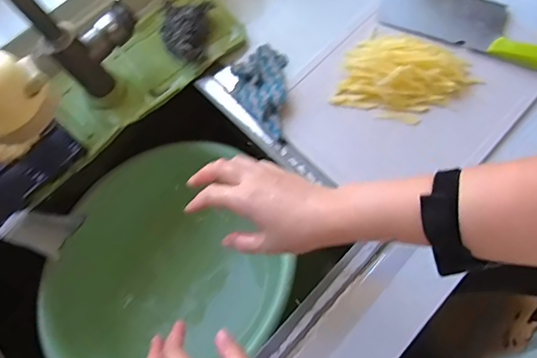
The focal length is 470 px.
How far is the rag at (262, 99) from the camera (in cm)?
62.5
